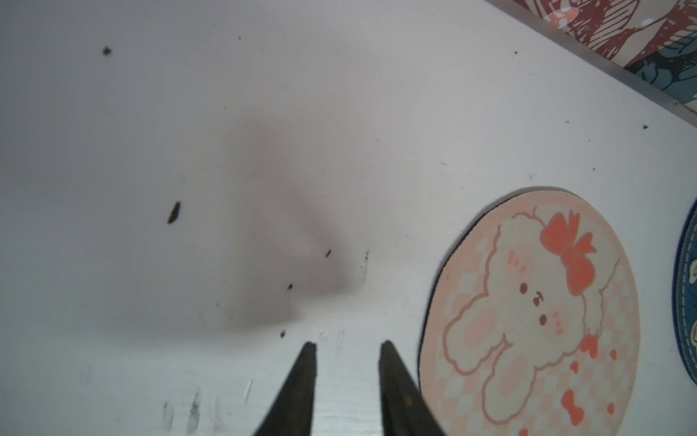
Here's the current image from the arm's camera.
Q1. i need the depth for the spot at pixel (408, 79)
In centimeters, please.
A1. About 12.5 centimeters

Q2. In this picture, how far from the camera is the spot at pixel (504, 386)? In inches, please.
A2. About 5.5 inches

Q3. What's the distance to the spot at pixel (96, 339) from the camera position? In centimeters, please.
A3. About 8.8 centimeters

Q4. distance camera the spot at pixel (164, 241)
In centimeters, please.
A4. About 9.4 centimeters

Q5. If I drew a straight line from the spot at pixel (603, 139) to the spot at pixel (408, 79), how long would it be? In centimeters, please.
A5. About 15.1 centimeters

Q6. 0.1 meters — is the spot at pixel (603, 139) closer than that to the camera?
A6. No

